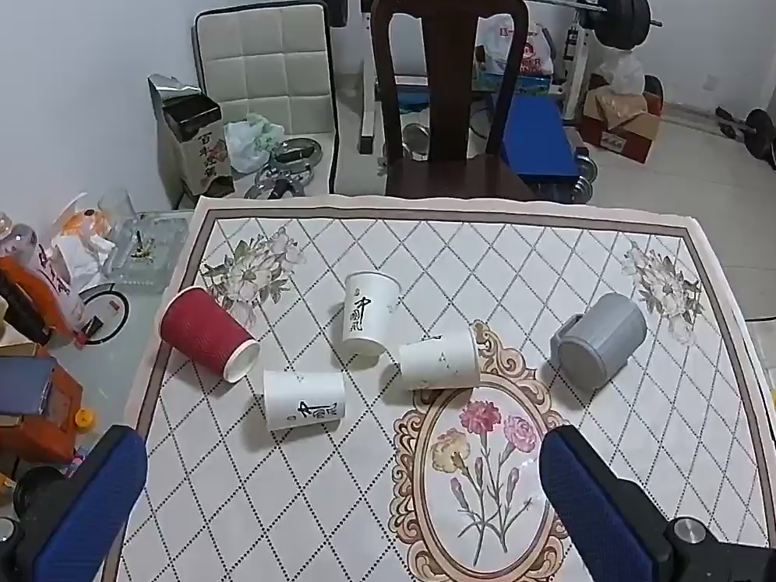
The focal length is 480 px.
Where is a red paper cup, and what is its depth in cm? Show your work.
Pixel: (206, 333)
Endpoints: (169, 304), (252, 366)
Apparent span = sqrt((252 - 169)^2 + (366 - 304)^2) = 104 px
True span ≈ 12.4 cm
Distance = focal length * true span / apparent span = 480 * 12.4 / 104 = 57.2 cm
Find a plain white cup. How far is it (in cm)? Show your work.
Pixel: (440, 358)
Endpoints: (396, 377), (478, 355)
Apparent span = sqrt((478 - 396)^2 + (377 - 355)^2) = 85 px
True span ≈ 9.2 cm
Distance = focal length * true span / apparent span = 480 * 9.2 / 85 = 52.0 cm
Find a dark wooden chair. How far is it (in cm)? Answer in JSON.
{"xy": [450, 72], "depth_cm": 114.7}
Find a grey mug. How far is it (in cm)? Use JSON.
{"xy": [600, 341], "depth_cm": 48.0}
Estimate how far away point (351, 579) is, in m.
0.414
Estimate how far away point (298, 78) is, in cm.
130.2
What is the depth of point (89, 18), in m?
0.743
